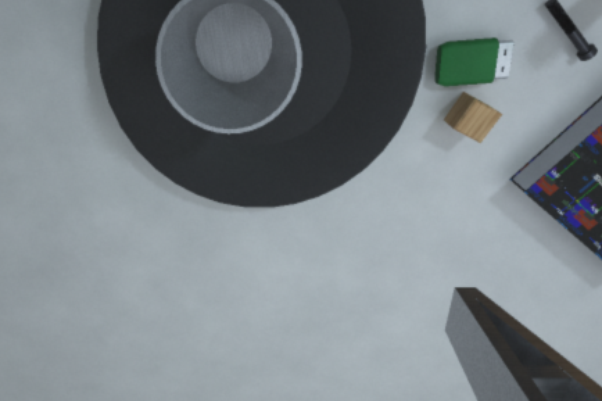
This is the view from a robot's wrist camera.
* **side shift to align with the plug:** Right: 176 millimetres
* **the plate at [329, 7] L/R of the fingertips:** Right
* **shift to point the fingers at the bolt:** Right: 244 millimetres, then up: 4 millimetres
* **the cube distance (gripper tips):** 348 millimetres
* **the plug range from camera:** 372 millimetres
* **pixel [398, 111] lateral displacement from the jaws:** Right: 125 millimetres
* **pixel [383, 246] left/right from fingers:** Right: 133 millimetres
